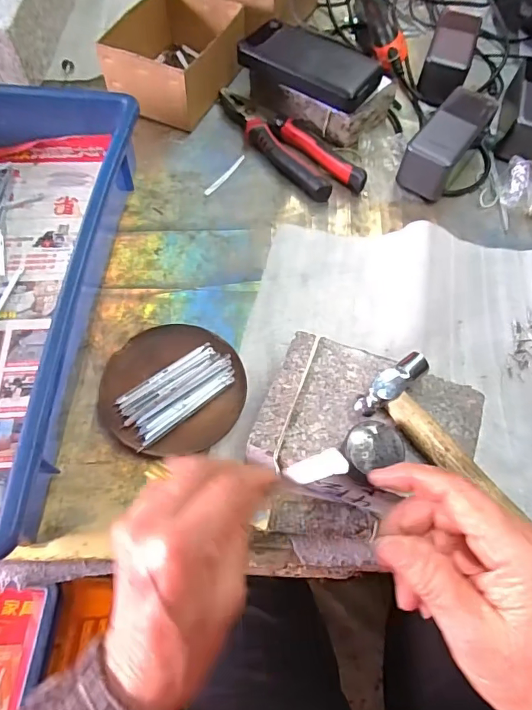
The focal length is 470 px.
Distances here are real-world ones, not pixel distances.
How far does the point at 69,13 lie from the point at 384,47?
421mm

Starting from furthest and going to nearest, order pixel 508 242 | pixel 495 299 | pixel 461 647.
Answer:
pixel 508 242 → pixel 495 299 → pixel 461 647

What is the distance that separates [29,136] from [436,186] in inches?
17.34

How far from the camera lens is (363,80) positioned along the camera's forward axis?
0.51 metres

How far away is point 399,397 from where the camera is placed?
0.33 metres

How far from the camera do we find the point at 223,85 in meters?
0.57

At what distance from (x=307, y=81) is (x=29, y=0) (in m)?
0.33

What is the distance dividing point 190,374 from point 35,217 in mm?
247

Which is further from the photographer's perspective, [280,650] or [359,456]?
[280,650]

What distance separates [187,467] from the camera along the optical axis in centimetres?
25.3

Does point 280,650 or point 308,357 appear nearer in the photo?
point 308,357

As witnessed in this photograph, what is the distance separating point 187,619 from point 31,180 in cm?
47.5

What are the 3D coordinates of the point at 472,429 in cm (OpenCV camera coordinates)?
(14.5, 5.2, 33.1)

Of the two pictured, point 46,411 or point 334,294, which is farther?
point 334,294

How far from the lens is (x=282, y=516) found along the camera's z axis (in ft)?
1.14

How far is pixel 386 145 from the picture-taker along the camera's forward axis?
554mm

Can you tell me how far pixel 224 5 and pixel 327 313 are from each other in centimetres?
41.1

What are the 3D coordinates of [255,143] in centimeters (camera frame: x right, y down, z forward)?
(-1.2, -24.0, 53.4)

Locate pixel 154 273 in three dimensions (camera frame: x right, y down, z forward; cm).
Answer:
(-10.8, -7.9, 45.6)

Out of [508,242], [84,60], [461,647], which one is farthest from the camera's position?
[84,60]

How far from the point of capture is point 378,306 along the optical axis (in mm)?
440

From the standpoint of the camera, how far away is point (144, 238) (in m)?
0.48

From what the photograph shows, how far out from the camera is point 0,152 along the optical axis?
0.52m
